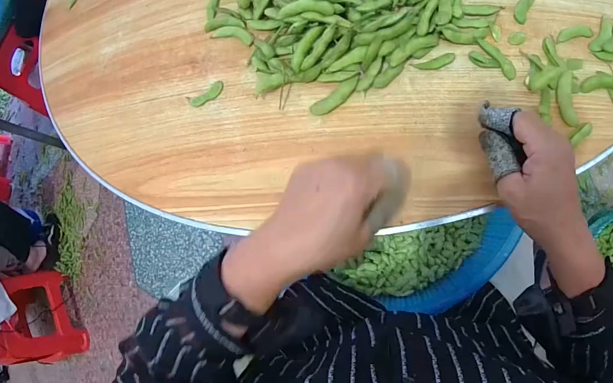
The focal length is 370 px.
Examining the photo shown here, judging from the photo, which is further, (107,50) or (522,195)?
(107,50)

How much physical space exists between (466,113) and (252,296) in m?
0.234

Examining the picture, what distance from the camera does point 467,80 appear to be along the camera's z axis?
297 millimetres

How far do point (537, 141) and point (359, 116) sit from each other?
156mm

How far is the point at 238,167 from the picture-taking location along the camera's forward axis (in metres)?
0.342

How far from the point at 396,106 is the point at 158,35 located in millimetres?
305

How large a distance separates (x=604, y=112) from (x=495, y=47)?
128 millimetres

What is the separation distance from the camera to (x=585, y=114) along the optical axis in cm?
26.1

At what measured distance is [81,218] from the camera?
1.369 metres

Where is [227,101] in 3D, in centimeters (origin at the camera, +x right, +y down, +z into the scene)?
(-8.1, -9.0, 35.5)

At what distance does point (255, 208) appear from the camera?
336mm

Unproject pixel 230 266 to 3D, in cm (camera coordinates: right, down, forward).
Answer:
(-5.7, 5.4, 26.1)

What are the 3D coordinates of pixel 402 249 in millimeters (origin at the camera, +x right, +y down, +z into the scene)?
(129, 79, 478)

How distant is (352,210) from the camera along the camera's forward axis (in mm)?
241

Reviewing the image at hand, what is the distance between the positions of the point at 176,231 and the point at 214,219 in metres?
0.947

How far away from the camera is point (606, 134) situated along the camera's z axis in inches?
10.02

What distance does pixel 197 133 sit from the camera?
0.359 meters

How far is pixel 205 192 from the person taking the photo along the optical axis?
0.349 metres

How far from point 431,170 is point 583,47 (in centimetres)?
21.7
